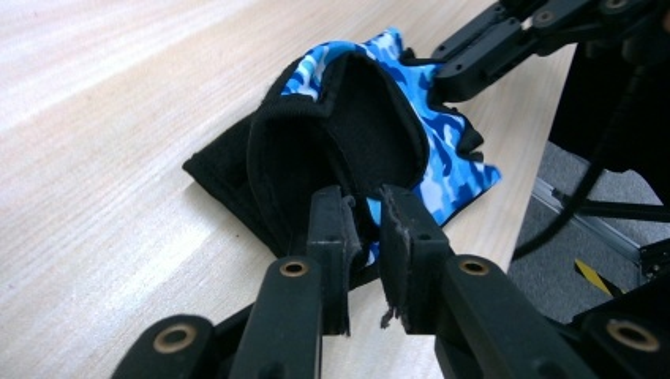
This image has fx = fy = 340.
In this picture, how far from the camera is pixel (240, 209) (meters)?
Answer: 0.127 m
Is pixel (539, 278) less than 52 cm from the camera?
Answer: no
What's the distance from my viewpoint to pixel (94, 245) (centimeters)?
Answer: 11.2 cm
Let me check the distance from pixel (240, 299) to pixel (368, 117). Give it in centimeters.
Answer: 8.0 cm
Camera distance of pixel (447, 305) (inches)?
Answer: 2.7 in
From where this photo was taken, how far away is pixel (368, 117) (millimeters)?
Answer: 129 mm
